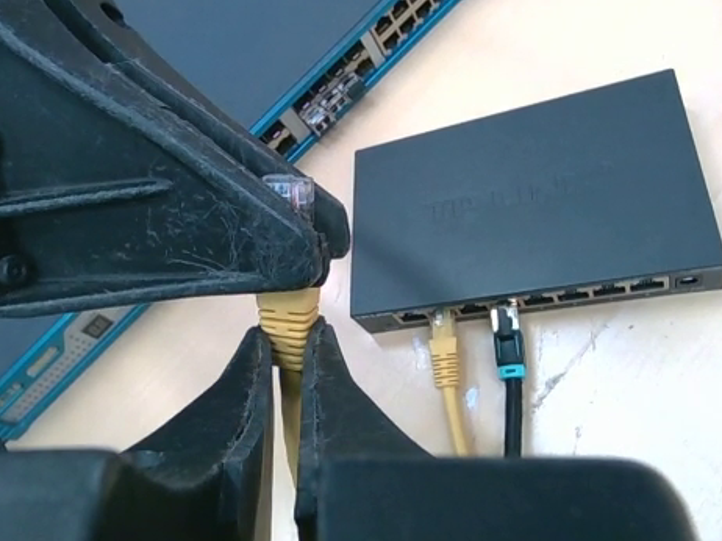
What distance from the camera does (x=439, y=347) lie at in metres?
0.285

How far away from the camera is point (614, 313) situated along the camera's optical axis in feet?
0.901

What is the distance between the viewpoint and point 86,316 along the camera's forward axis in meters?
0.366

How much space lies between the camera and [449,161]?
0.314 meters

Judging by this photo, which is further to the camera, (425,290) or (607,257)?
(425,290)

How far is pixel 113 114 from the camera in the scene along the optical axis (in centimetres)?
11.8

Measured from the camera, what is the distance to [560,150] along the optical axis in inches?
11.45

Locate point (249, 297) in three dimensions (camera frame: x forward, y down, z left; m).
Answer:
(0.364, 0.016, 0.067)

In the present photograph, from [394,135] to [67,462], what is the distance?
1.148ft

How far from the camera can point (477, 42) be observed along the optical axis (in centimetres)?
37.3

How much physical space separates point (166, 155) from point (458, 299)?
18.1 centimetres

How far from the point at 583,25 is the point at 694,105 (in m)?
0.081

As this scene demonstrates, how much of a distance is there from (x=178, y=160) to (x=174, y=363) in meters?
0.265

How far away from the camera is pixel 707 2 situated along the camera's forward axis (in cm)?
32.0

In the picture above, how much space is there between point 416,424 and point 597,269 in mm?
105

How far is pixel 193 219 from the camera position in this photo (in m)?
0.127

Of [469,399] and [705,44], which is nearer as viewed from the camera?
[469,399]

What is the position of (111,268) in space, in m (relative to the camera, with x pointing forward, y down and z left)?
(0.135, -0.001, 0.056)

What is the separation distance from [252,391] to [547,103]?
0.826ft

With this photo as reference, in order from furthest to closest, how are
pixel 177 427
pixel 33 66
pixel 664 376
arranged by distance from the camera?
pixel 664 376, pixel 33 66, pixel 177 427

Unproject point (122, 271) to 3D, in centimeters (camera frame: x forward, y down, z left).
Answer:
(13.4, 0.0, 5.3)

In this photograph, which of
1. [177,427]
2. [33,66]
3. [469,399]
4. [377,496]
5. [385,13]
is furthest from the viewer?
[385,13]

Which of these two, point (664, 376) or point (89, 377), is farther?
point (89, 377)
